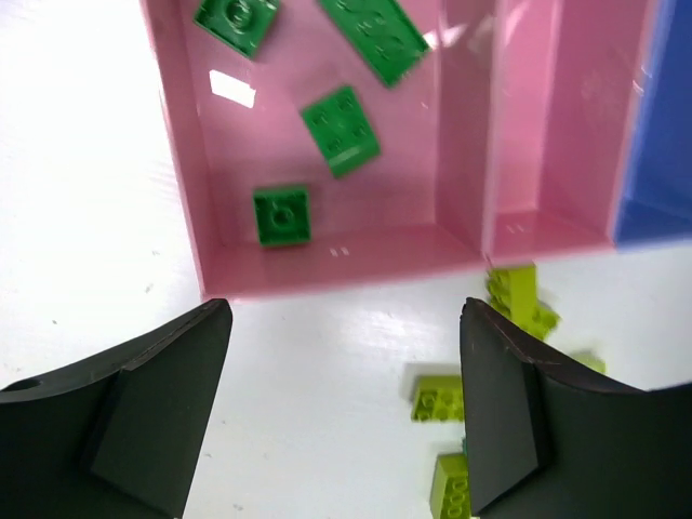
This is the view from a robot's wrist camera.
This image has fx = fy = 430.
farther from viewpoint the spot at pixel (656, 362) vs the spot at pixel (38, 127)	the spot at pixel (656, 362)
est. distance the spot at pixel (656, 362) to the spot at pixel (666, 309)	2.1 inches
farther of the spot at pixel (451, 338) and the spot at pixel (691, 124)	the spot at pixel (451, 338)
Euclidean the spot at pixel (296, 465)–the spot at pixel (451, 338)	6.6 inches
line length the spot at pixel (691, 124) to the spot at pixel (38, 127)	14.9 inches
